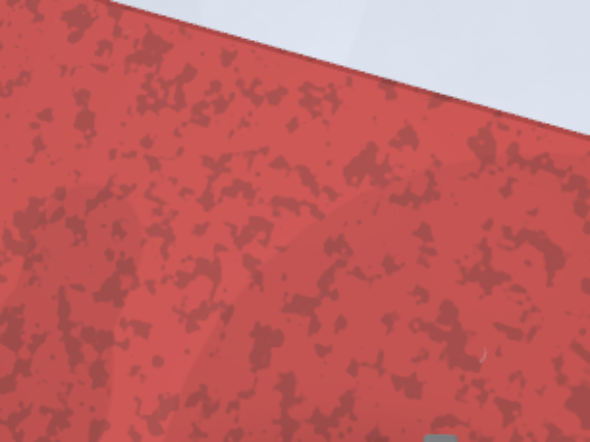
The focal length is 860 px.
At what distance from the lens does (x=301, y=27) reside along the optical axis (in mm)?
1181

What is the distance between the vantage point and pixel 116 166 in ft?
0.92

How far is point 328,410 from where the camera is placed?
0.25 metres

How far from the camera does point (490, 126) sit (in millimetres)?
242

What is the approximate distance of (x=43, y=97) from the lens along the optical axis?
29.1 centimetres

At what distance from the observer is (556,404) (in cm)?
23.1
